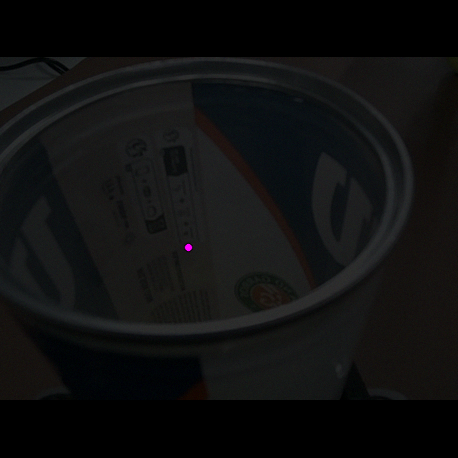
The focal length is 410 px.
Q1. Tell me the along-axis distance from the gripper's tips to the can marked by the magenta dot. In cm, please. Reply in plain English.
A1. About 0.8 cm along the axis.

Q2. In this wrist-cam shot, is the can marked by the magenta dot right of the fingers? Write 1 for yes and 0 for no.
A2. 0

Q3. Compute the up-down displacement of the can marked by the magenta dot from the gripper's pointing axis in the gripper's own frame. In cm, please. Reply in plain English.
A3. Offset is 5.0 cm up.

